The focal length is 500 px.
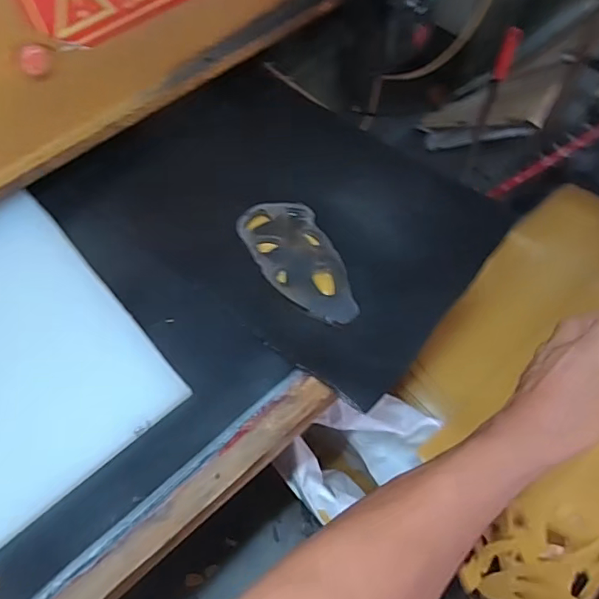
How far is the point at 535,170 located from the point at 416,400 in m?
0.863

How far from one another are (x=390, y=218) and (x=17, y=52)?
547 mm

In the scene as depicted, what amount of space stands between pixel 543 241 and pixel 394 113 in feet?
2.926

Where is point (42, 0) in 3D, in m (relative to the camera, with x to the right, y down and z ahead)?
(-0.323, -0.375, 0.613)

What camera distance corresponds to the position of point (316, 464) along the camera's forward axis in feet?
3.208

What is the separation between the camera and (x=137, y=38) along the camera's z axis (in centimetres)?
73.3

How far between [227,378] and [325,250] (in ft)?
0.742

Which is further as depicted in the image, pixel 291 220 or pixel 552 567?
pixel 291 220

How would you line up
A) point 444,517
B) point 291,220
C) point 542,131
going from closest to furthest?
point 444,517
point 291,220
point 542,131

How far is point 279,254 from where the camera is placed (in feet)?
2.369

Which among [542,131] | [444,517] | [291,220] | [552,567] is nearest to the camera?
[444,517]

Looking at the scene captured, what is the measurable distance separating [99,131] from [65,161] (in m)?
0.071

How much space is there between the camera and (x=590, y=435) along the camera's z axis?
1.219 ft

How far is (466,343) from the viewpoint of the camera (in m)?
1.843

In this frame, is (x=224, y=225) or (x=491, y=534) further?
(x=224, y=225)

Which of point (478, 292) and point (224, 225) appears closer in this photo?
point (224, 225)

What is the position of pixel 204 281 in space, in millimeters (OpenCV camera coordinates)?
(-146, -27, 764)

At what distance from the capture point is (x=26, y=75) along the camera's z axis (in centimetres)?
65.0

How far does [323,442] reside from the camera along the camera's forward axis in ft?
4.520

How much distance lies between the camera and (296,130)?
2.566ft

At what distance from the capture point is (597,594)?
64.6 centimetres

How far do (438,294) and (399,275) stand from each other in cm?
6.0

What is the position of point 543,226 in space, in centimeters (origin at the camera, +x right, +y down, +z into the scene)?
(74.6, -22.3, 153.3)
